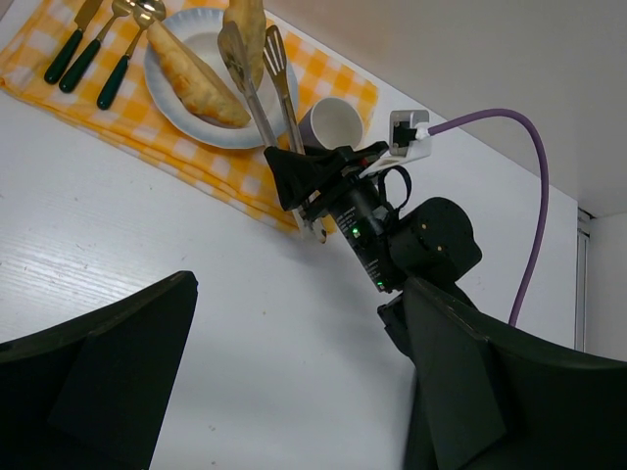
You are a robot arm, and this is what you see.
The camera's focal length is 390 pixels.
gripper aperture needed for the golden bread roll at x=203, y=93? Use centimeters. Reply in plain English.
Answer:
Looks like 5.6 cm.
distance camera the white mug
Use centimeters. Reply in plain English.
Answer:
I'd say 55.3 cm.
